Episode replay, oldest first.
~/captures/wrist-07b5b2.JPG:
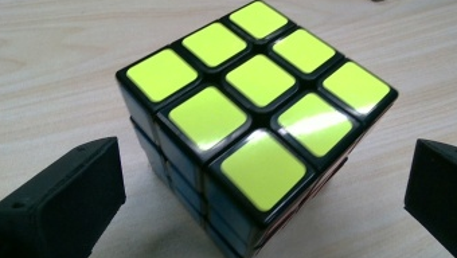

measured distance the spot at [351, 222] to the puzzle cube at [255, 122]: 7.6 cm
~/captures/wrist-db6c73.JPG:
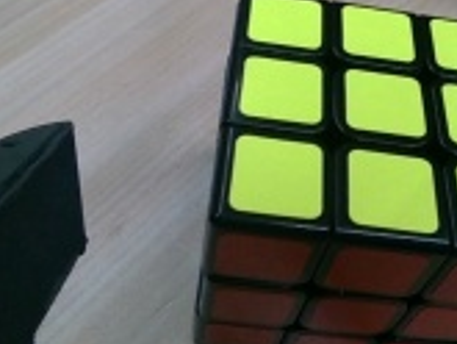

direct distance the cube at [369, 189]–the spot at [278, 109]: 1.9 cm
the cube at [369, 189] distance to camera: 8.6 cm
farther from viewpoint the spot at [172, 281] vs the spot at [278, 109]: the spot at [172, 281]
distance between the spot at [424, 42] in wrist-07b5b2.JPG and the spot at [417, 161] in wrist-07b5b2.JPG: 14.0 cm
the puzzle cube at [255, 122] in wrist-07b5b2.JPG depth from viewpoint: 7.1 cm
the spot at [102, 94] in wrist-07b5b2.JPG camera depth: 14.9 cm
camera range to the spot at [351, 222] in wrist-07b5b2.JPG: 11.8 cm
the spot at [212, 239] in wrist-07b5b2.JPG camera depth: 10.8 cm
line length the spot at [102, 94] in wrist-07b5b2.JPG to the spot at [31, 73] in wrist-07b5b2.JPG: 4.1 cm
